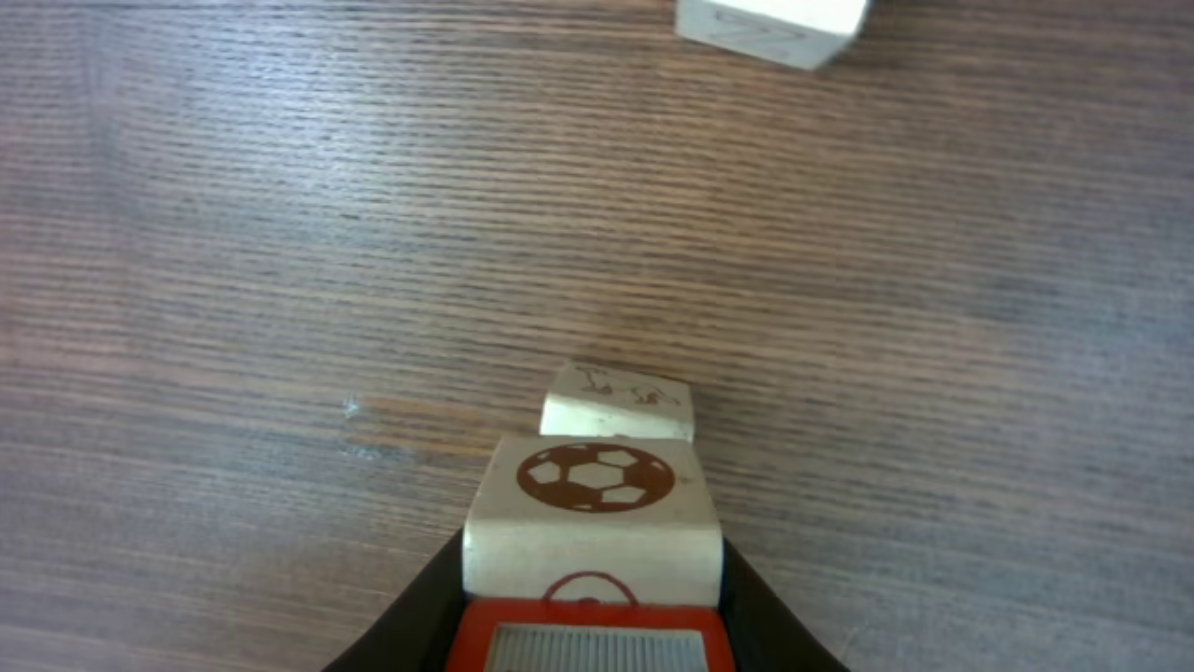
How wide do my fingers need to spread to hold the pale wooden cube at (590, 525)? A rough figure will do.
3 centimeters
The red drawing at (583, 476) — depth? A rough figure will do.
9 centimeters
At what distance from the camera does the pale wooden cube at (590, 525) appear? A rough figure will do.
7 centimeters
